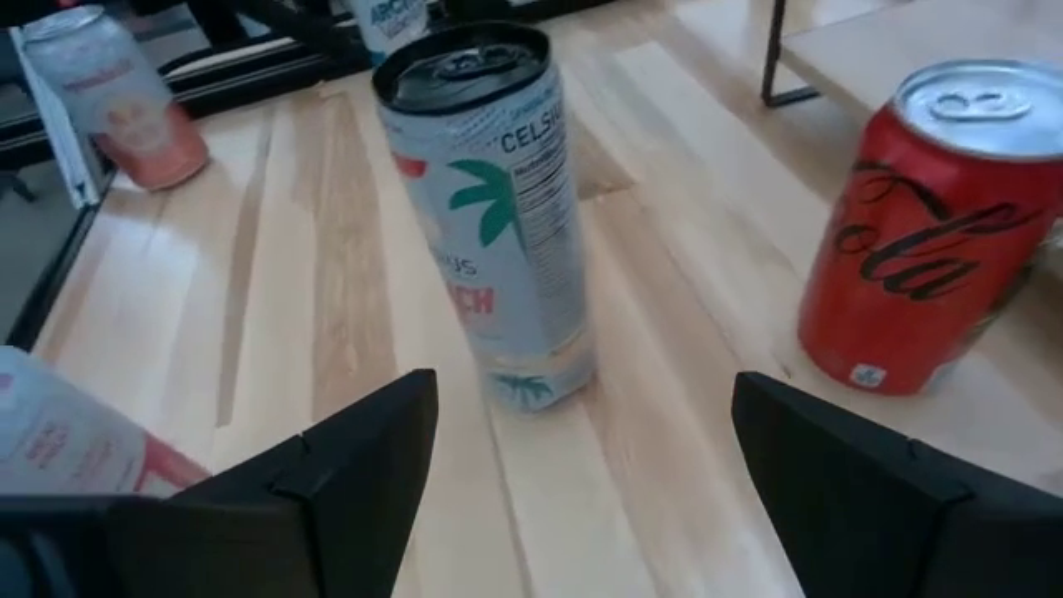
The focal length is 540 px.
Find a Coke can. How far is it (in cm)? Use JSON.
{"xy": [930, 233], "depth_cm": 16.6}
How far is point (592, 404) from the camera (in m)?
0.26
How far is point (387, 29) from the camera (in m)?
0.42
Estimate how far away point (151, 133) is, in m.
0.41
